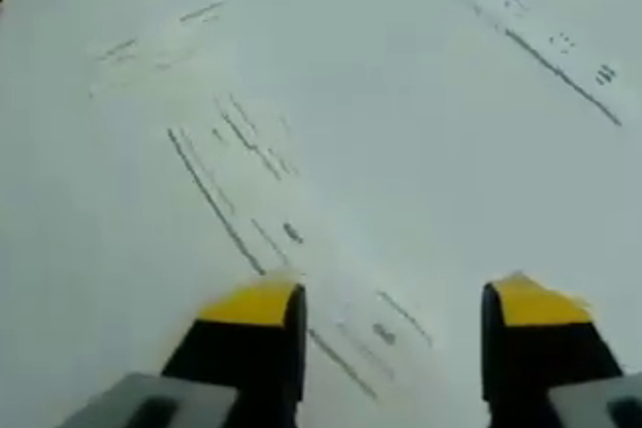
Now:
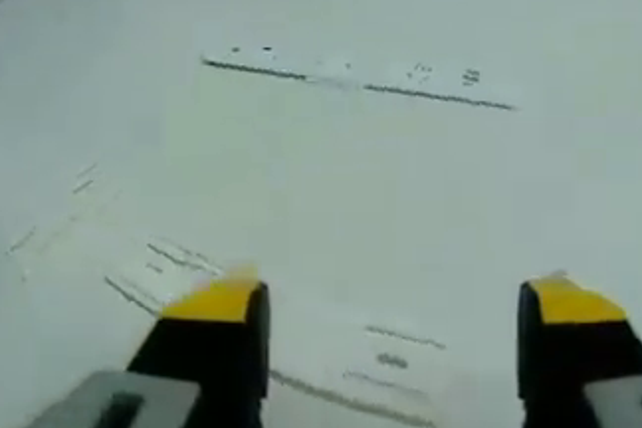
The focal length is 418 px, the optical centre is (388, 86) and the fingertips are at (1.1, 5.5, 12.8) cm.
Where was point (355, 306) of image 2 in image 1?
[385, 265]
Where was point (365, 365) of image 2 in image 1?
[365, 331]
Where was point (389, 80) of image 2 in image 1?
[531, 36]
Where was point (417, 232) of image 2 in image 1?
[477, 216]
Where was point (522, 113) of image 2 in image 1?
[628, 136]
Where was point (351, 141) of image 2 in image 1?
[466, 86]
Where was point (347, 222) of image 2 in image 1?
[423, 174]
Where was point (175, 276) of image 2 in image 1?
[239, 159]
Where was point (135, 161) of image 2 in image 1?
[249, 11]
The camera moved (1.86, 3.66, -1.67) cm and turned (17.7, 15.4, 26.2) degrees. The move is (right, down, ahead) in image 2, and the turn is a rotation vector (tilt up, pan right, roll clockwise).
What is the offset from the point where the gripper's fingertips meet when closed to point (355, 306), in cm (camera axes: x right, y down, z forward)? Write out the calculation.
Same point in image 1: (385, 265)
Lens distortion: too large to triangulate
Depth by eye ≈ 16.6 cm
Right of the camera ≈ -1.4 cm
Down from the camera ≈ 9.7 cm
From the fingertips = (right, down, depth) − fingertips = (-1.4, 9.7, 16.6) − (1.1, 5.5, 12.8) = (-2.5, 4.2, 3.8) cm
Would closing now pinch that exact spot? no
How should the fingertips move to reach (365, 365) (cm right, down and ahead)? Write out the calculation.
Same point in image 1: (365, 331)
Lens distortion: too large to triangulate
Depth by eye ≈ 13.9 cm
Right of the camera ≈ -0.9 cm
Down from the camera ≈ 11.1 cm
From the fingertips = (right, down, depth) − fingertips = (-0.9, 11.1, 13.9) − (1.1, 5.5, 12.8) = (-2.0, 5.6, 1.1) cm
Would closing now pinch that exact spot? no
